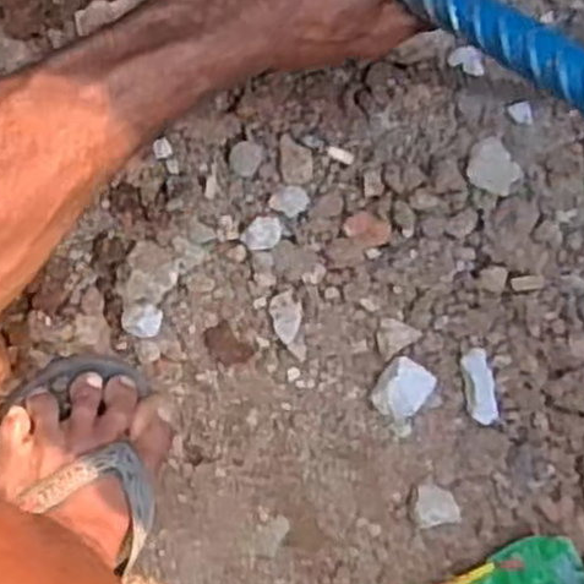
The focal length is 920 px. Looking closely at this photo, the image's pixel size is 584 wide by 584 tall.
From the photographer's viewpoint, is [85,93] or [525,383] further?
[525,383]

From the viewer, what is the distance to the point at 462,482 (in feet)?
2.047

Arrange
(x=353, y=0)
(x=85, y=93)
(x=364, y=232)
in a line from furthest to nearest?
(x=364, y=232) → (x=353, y=0) → (x=85, y=93)

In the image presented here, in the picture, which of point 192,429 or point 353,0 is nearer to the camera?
point 353,0

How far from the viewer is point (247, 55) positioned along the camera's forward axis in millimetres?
401

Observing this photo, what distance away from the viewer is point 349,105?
1.888 ft

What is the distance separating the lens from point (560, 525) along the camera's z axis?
25.05 inches

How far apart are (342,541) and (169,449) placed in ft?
0.410

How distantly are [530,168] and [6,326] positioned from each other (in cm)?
33.4

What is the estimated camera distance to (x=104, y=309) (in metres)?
0.596

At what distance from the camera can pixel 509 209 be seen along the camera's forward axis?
57.7 centimetres

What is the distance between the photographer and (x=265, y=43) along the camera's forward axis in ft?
1.325

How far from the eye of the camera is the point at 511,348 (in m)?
0.611

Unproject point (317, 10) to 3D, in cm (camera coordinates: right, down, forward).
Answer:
(1.1, -12.7, 41.0)

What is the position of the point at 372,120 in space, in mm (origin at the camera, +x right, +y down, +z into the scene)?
(50, -109, 585)

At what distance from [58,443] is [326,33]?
0.301m

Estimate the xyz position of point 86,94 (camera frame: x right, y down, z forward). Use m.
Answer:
(-0.083, -0.079, 0.360)

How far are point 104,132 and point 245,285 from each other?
0.840ft

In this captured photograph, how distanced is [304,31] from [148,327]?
0.804 feet

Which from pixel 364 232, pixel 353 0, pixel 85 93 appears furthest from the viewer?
pixel 364 232

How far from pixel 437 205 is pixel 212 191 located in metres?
0.143

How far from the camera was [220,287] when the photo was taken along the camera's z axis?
604 millimetres
